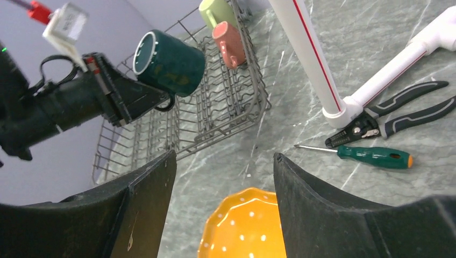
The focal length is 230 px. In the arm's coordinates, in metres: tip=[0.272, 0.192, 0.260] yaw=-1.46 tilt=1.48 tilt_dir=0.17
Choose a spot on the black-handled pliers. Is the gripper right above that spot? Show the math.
Black-handled pliers: at (364, 128)
Spot straight below the gripper: (327, 224)
Gap right in the image ≈ 0.084 m
Gap up in the image ≈ 0.121 m
Image right, in the arm's axes = (cos(yaw), sin(yaw)) = (cos(-1.46), sin(-1.46)) = (0.111, -0.994)
Image up, in the arm's axes = (-sin(yaw), cos(yaw)) = (0.994, 0.111)
Move = gap right * image right + gap up * image up = 0.084 * (0.111, -0.994) + 0.121 * (0.994, 0.111) = (0.130, -0.070) m
Goal = tip + move = (0.272, 0.192) + (0.130, -0.070) = (0.402, 0.122) m
Distance to move = sqrt(0.130^2 + (-0.070)^2) = 0.148 m
Lined up (within 0.02 m)? 0.148 >= 0.02, so no
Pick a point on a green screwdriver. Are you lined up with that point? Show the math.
Green screwdriver: at (385, 158)
Spot straight below the gripper: (327, 224)
Gap right in the image ≈ 0.094 m
Gap up in the image ≈ 0.064 m
Image right, in the arm's axes = (cos(yaw), sin(yaw)) = (cos(-1.46), sin(-1.46)) = (0.111, -0.994)
Image up, in the arm's axes = (-sin(yaw), cos(yaw)) = (0.994, 0.111)
Move = gap right * image right + gap up * image up = 0.094 * (0.111, -0.994) + 0.064 * (0.994, 0.111) = (0.074, -0.086) m
Goal = tip + move = (0.272, 0.192) + (0.074, -0.086) = (0.346, 0.106) m
Distance to move = sqrt(0.074^2 + (-0.086)^2) = 0.113 m
Lined up (within 0.02 m)? 0.113 >= 0.02, so no
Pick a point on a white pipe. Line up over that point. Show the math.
White pipe: at (322, 78)
Spot straight below the gripper: (327, 224)
Gap right in the image ≈ 0.060 m, after correcting for the viewing angle (in raw pixels, the point is left of the landing spot)
Gap up in the image ≈ 0.129 m
Image right, in the arm's axes = (cos(yaw), sin(yaw)) = (cos(-1.46), sin(-1.46)) = (0.111, -0.994)
Image up, in the arm's axes = (-sin(yaw), cos(yaw)) = (0.994, 0.111)
Move = gap right * image right + gap up * image up = 0.060 * (0.111, -0.994) + 0.129 * (0.994, 0.111) = (0.135, -0.045) m
Goal = tip + move = (0.272, 0.192) + (0.135, -0.045) = (0.407, 0.147) m
Distance to move = sqrt(0.135^2 + (-0.045)^2) = 0.142 m
Lined up before moving (within 0.02 m)? 0.142 >= 0.02, so no
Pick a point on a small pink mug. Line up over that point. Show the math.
Small pink mug: at (225, 33)
Spot straight below the gripper: (327, 224)
Gap right in the image ≈ -0.103 m
Gap up in the image ≈ 0.381 m
Image right, in the arm's axes = (cos(yaw), sin(yaw)) = (cos(-1.46), sin(-1.46)) = (0.111, -0.994)
Image up, in the arm's axes = (-sin(yaw), cos(yaw)) = (0.994, 0.111)
Move = gap right * image right + gap up * image up = -0.103 * (0.111, -0.994) + 0.381 * (0.994, 0.111) = (0.367, 0.145) m
Goal = tip + move = (0.272, 0.192) + (0.367, 0.145) = (0.639, 0.337) m
Distance to move = sqrt(0.367^2 + 0.145^2) = 0.395 m
Lined up before moving (within 0.02 m)? 0.395 >= 0.02, so no
